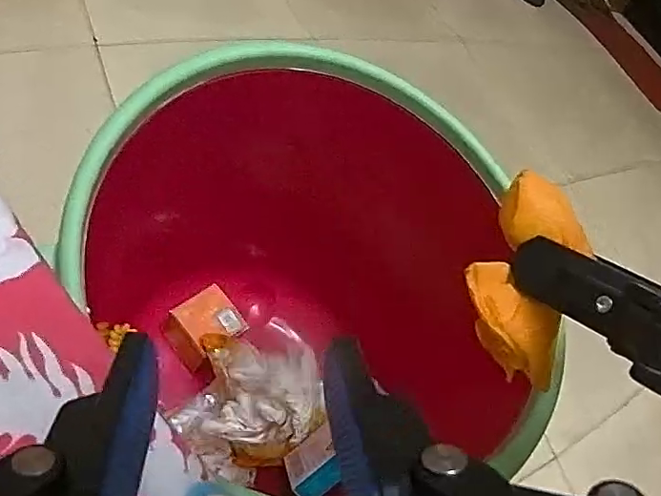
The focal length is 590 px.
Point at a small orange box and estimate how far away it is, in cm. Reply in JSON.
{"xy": [210, 311], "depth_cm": 43.4}
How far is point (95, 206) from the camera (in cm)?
25.2
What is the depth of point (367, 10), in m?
1.447
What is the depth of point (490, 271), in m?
0.175
